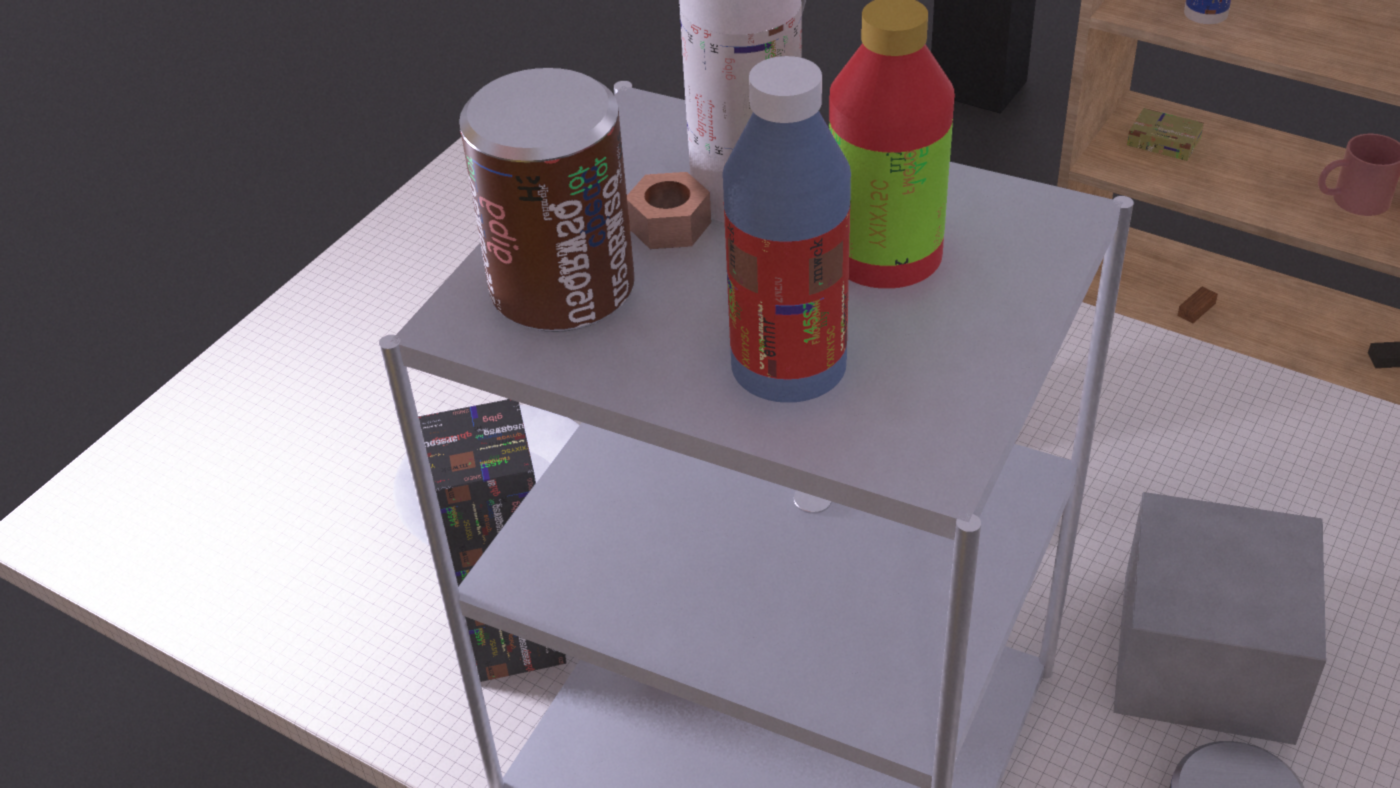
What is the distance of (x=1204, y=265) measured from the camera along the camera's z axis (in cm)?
266.1

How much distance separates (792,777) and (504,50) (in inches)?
96.54

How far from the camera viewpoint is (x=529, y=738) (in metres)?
1.099

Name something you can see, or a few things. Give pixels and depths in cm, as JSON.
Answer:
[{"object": "bottle", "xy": [894, 146], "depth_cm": 75.1}]

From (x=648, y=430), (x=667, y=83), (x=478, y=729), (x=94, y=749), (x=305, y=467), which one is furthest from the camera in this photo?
(x=667, y=83)

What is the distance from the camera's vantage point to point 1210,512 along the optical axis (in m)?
1.113

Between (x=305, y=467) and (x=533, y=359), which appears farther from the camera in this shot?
(x=305, y=467)

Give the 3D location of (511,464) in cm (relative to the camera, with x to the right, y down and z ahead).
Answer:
(-12.0, 4.5, 102.7)

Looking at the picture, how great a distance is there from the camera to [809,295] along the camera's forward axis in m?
0.711

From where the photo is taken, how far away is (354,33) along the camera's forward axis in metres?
3.355

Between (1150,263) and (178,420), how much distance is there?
1.782m

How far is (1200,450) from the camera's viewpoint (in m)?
1.285

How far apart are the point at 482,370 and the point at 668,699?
1.355 feet

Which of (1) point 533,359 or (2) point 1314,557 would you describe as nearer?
(1) point 533,359

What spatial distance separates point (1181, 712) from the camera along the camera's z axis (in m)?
1.090

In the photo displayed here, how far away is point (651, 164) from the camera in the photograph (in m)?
0.898

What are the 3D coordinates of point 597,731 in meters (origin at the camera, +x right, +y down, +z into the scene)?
(-0.070, 0.231, 1.101)

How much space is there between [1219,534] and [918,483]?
18.36 inches
